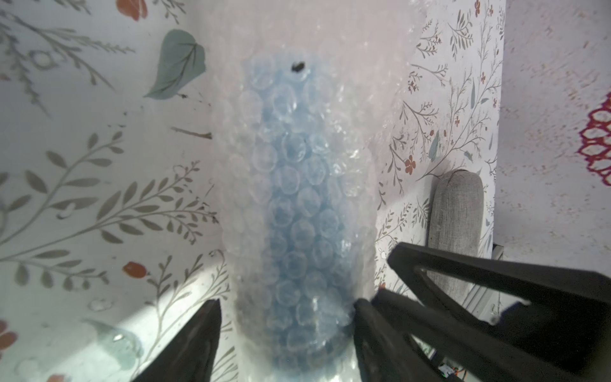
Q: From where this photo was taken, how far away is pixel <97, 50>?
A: Its depth is about 8.2 centimetres.
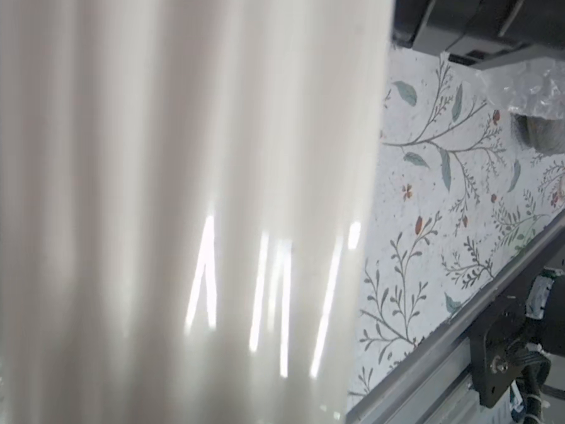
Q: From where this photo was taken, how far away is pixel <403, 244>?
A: Its depth is about 30.0 centimetres.
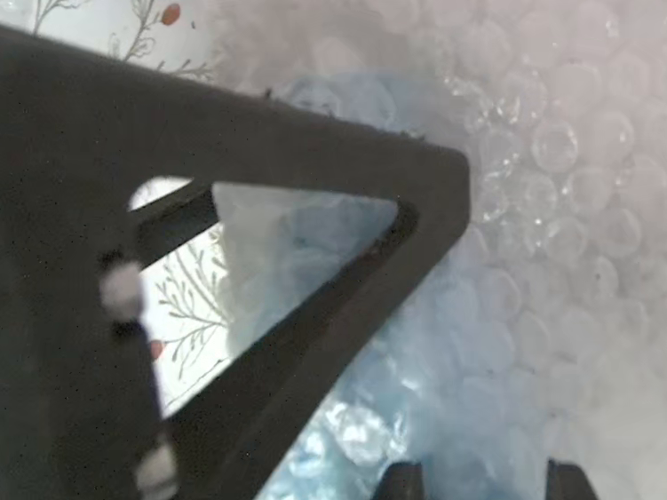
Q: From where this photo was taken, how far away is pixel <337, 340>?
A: Its depth is about 9.5 centimetres.
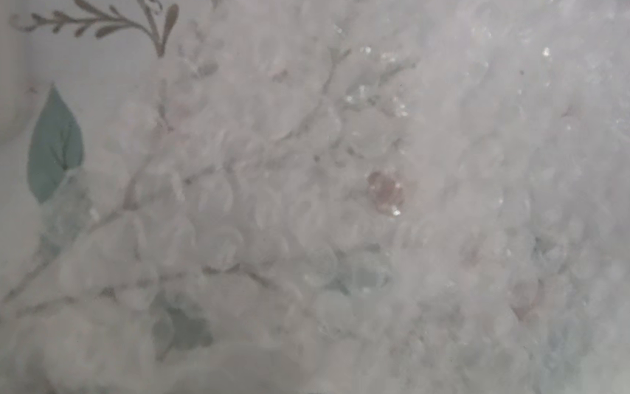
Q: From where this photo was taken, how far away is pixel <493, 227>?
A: Its depth is about 12.7 centimetres.
